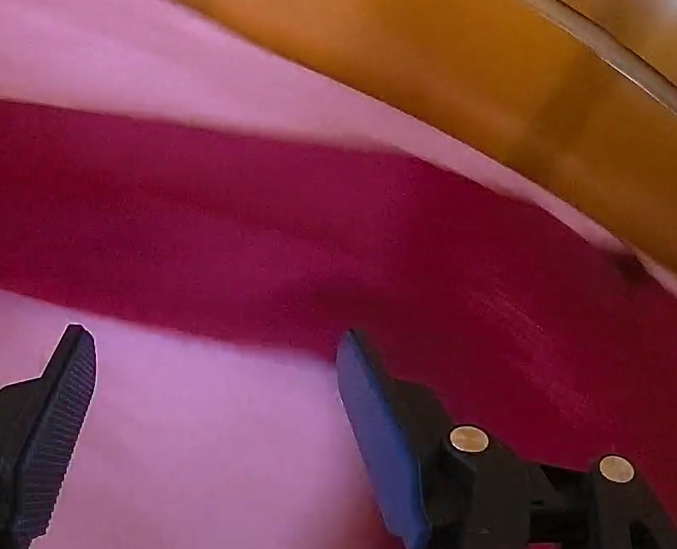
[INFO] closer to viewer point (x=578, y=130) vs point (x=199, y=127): point (x=199, y=127)
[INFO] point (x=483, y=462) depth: 3.1 in
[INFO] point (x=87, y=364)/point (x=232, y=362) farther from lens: point (x=232, y=362)
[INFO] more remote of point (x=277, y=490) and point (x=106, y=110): point (x=106, y=110)
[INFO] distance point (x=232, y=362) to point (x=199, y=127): 6.0 in
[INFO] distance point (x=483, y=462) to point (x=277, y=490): 4.7 in
